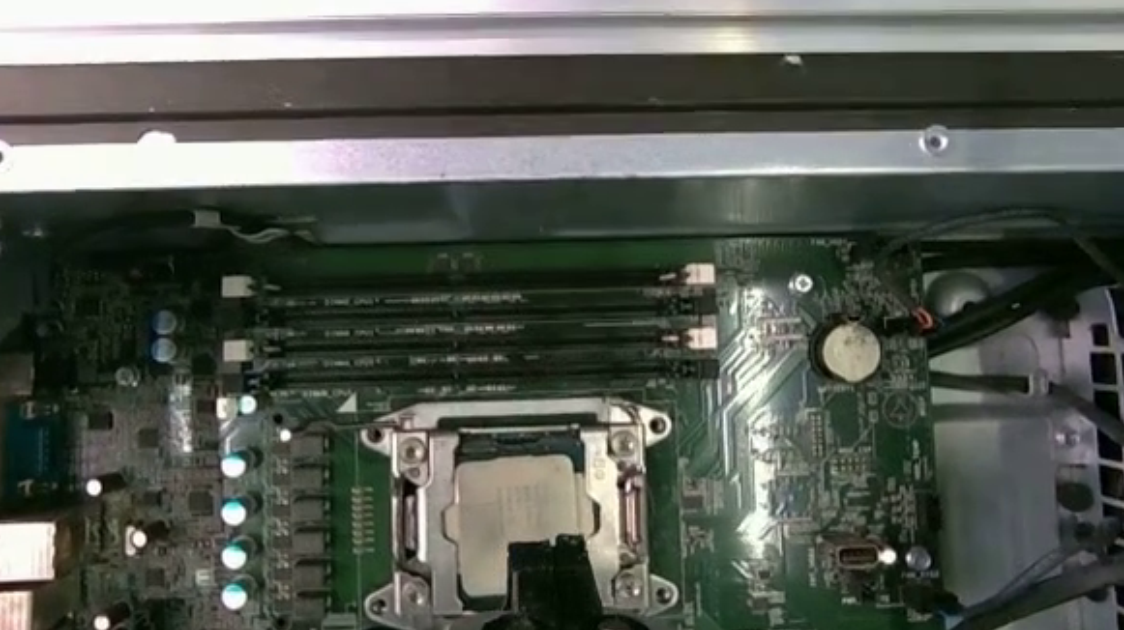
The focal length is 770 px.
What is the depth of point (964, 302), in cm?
27.8
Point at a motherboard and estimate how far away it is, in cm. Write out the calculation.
Position in the image: (304, 445)
Opposite edges: (38, 492), (933, 455)
Apparent size = √((933 − 38)² + (492 − 455)²) = 896 px
Physical size ≈ 29.7 cm
Depth = focal length × physical size ÷ apparent size = 770 × 29.7 ÷ 896 = 25.5 cm
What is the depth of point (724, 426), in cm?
25.9
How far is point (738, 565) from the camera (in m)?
0.255
